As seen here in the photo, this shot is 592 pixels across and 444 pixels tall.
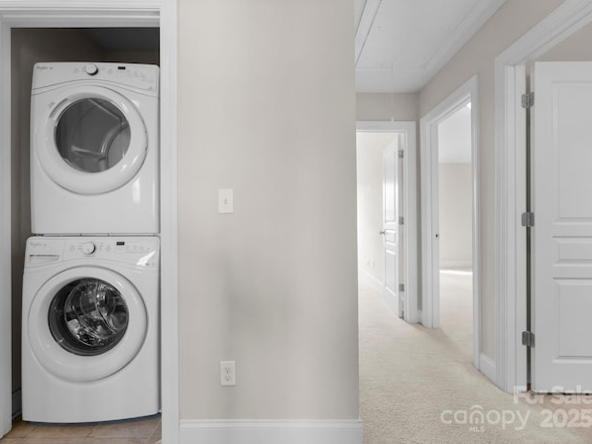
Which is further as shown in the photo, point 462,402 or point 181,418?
point 462,402

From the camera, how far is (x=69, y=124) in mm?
2040

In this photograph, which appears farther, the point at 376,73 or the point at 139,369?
the point at 376,73

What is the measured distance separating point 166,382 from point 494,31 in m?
2.90

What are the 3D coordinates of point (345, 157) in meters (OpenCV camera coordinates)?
(0.24, -0.31, 1.72)

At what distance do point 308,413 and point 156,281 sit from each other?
1.01 m

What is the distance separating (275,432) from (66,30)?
9.46 feet

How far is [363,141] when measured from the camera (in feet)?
22.0

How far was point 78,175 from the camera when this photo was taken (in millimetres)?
1907

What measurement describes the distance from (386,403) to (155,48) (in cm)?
304

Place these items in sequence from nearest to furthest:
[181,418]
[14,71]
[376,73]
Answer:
[181,418], [14,71], [376,73]

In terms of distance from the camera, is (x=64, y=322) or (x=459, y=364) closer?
(x=64, y=322)

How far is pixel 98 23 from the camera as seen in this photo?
1790mm

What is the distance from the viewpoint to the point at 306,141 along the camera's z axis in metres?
1.72

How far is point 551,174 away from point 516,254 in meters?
0.52

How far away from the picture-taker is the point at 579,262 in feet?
7.16

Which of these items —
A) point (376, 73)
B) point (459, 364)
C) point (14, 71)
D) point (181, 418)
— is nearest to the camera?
point (181, 418)

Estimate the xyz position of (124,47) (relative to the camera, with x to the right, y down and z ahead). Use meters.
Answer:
(-1.35, -1.38, 2.85)

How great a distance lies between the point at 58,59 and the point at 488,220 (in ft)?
10.3

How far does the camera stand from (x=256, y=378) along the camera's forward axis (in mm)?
1717

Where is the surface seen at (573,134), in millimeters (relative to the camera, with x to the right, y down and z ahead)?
(1684, -532, 2176)

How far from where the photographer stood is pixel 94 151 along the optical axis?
6.90 feet

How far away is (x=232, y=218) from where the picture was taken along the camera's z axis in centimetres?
173
